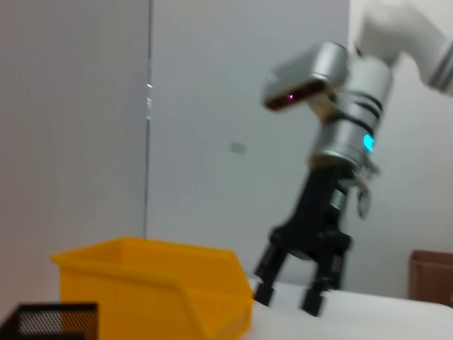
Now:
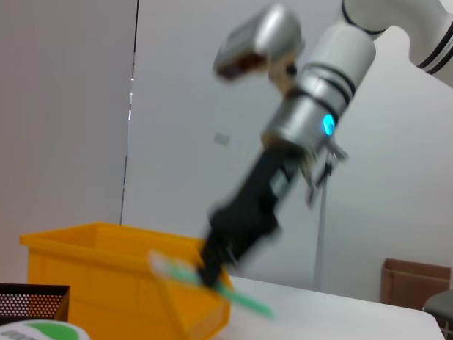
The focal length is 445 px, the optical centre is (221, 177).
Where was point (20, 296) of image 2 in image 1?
[54, 312]
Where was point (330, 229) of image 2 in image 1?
[353, 224]
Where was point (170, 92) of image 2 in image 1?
[183, 105]
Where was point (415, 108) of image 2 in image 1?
[433, 96]
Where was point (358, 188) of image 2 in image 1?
[380, 181]
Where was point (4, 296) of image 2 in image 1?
[40, 315]
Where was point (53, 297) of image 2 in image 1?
[84, 314]
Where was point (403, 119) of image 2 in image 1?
[421, 108]
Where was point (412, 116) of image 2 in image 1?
[430, 105]
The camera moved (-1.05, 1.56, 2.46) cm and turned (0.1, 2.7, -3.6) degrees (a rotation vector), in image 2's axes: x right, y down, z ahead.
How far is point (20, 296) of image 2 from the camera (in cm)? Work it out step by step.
Same point in image 1: (54, 312)
Lens distortion: small
With the camera's turn undone = (54, 312) rotated by (-0.1, -2.7, 3.6) degrees = (21, 304)
Parallax in y = 304 − 296 = 8 px, too small to triangulate
Depth ≈ 37.9 cm
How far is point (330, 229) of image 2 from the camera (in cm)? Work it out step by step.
Same point in image 1: (353, 224)
Lens distortion: small
With the camera's turn undone = (353, 224) rotated by (-0.1, -2.7, 3.6) degrees = (327, 232)
Parallax in x = 327 − 330 = -3 px, too small to triangulate
Depth ≈ 265.5 cm
